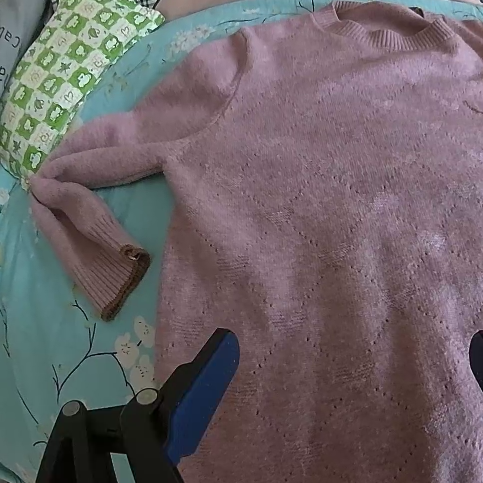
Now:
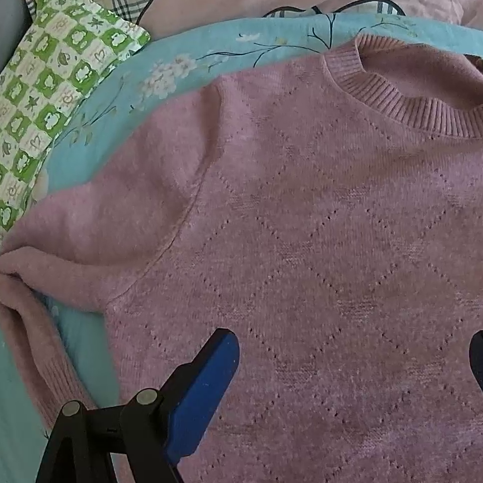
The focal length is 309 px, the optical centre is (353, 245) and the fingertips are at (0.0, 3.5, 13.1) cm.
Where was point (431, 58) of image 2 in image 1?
[384, 8]
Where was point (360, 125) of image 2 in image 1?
[342, 47]
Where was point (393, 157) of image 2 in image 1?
[365, 60]
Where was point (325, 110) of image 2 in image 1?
[317, 42]
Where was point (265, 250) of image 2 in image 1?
[289, 112]
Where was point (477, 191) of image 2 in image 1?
[424, 76]
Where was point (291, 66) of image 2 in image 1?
[290, 21]
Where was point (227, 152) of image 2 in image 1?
[255, 67]
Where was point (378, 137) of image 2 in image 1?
[354, 52]
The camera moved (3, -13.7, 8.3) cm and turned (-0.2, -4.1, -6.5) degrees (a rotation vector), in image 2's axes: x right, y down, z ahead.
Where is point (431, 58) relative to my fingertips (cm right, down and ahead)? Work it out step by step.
In image 1: (384, 8)
Lens distortion: too large to triangulate
Depth ≈ 22.3 cm
Right of the camera ≈ 6.7 cm
Down from the camera ≈ -16.0 cm
From the fingertips = (right, down, depth) − fingertips = (6.7, -16.0, 22.3) − (0.0, 3.5, 13.1) = (6.7, -19.5, 9.2) cm
Between the fingers? no
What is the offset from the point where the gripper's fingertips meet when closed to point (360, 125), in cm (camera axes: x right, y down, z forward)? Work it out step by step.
In image 1: (342, 47)
Lens distortion: too large to triangulate
Depth ≈ 21.7 cm
Right of the camera ≈ 0.5 cm
Down from the camera ≈ -8.9 cm
From the fingertips = (right, down, depth) − fingertips = (0.5, -8.9, 21.7) − (0.0, 3.5, 13.1) = (0.5, -12.4, 8.6) cm
Between the fingers? no
